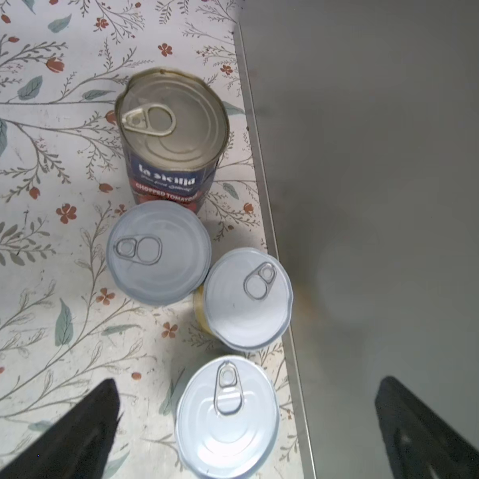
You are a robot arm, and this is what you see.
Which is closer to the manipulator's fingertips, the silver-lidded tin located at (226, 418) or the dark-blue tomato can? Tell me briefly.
Pretty sure it's the silver-lidded tin.
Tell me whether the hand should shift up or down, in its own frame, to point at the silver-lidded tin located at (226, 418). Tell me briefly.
Go down.
